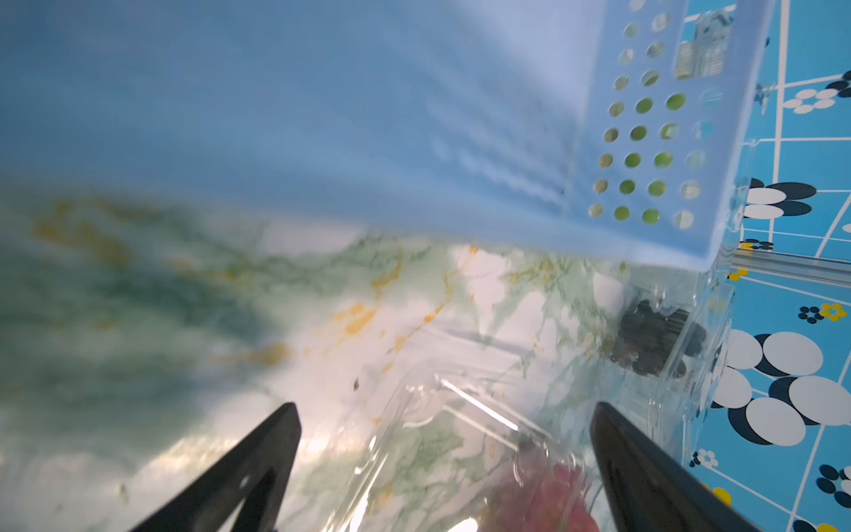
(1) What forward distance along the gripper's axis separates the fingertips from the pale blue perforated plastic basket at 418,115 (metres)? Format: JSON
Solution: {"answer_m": 0.075}
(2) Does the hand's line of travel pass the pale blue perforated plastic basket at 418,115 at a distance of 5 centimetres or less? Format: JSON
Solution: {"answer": false}
